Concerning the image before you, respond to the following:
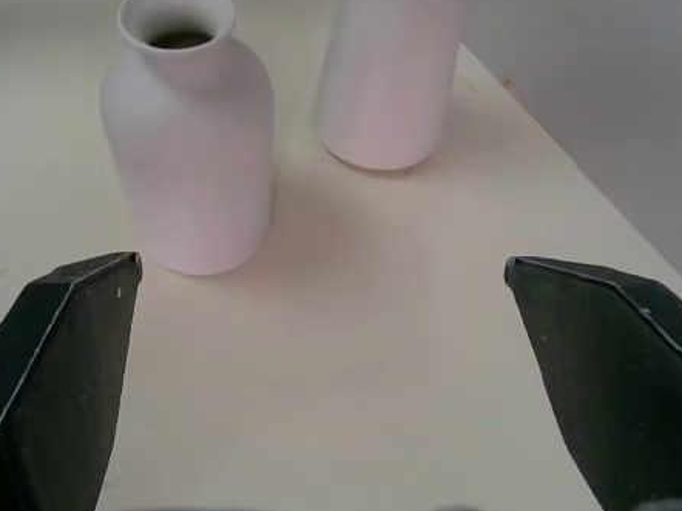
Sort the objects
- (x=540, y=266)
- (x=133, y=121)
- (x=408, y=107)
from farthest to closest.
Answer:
(x=408, y=107)
(x=133, y=121)
(x=540, y=266)

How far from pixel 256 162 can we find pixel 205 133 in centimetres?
3.9

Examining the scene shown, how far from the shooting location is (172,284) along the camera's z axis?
324 millimetres

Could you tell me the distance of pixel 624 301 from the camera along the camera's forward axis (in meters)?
0.078

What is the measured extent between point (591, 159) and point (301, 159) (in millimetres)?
196

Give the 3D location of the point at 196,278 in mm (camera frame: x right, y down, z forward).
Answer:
(-79, 13, 329)

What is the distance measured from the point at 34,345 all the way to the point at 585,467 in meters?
0.073

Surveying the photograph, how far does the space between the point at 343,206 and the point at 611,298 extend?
0.295 meters

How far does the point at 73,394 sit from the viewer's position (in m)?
0.070

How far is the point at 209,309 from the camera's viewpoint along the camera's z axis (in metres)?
0.321

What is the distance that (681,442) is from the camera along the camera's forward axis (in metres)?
0.070

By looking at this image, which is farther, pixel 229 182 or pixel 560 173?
pixel 560 173

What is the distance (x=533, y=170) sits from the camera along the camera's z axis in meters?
0.411

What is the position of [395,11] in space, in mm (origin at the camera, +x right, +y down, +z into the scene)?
(26, -118, 290)

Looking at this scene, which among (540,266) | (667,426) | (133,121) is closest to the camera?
(667,426)

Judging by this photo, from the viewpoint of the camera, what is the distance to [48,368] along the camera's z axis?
6.4cm

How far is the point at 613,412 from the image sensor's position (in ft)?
0.265

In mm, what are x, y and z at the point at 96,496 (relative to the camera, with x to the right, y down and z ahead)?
(-32, 32, 78)

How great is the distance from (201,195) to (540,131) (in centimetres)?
26.2

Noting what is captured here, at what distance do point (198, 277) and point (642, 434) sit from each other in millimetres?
278

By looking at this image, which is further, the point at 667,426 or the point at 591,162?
the point at 591,162

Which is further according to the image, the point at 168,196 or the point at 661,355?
the point at 168,196

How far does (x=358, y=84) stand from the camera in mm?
328
